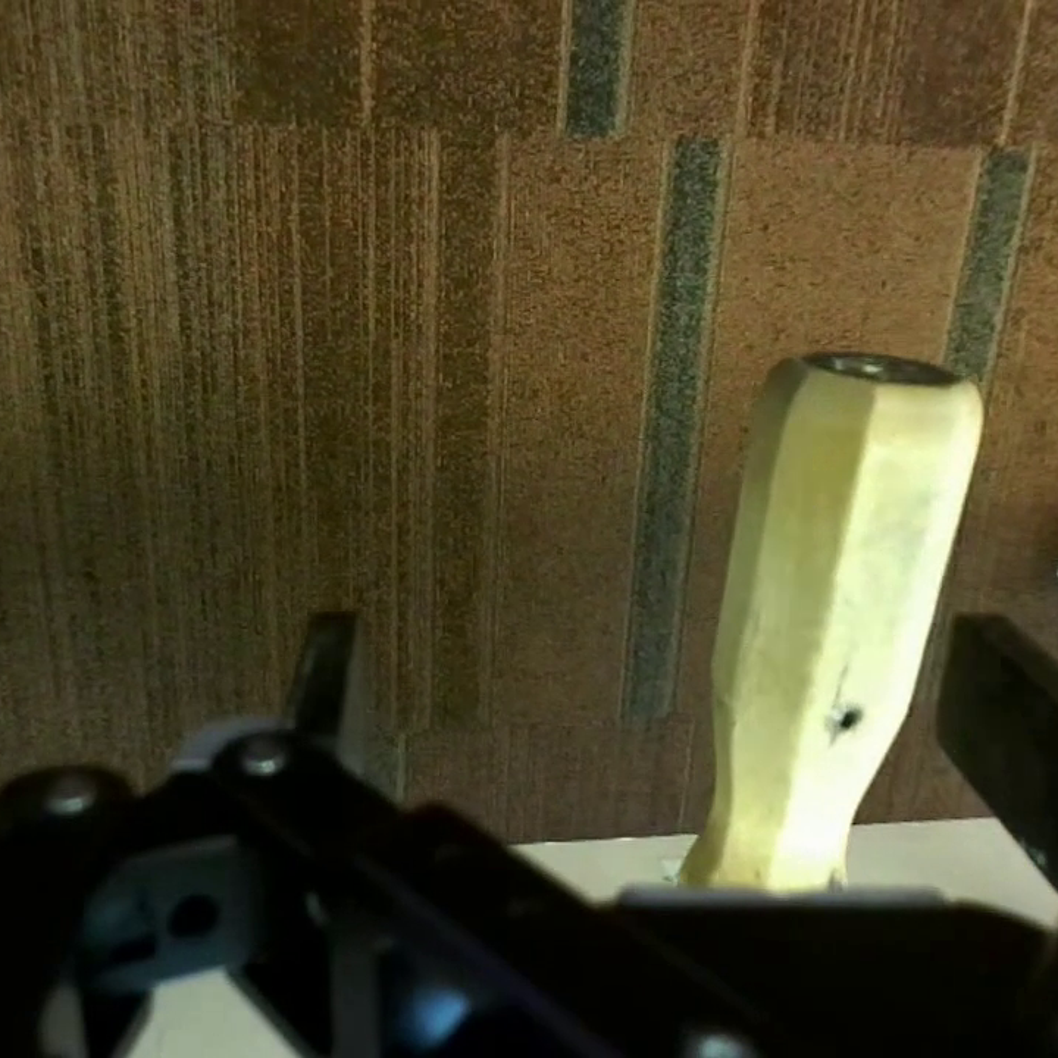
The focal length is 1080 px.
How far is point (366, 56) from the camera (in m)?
0.915
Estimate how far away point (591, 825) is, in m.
1.259
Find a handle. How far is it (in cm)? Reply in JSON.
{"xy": [841, 587], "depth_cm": 17.9}
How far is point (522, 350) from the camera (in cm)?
103.2
